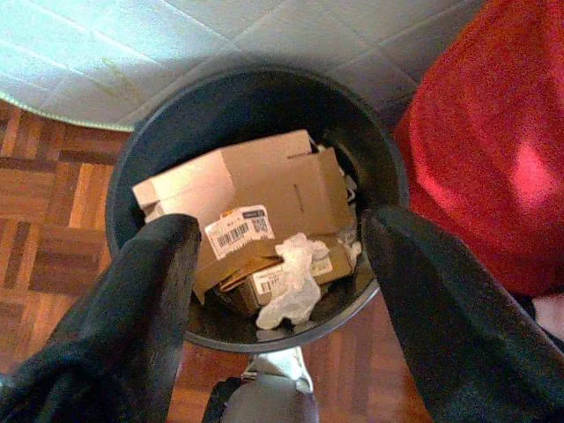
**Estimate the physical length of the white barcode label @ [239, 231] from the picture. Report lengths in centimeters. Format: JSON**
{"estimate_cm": 7.8}

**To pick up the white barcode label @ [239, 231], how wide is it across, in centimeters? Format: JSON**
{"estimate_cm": 4.8}

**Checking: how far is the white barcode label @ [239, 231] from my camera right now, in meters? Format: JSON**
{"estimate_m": 0.441}

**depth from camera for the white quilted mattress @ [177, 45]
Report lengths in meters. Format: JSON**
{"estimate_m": 0.383}

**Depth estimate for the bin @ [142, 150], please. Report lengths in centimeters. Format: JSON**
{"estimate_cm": 40.3}

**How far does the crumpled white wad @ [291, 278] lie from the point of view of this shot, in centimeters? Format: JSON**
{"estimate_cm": 40.6}

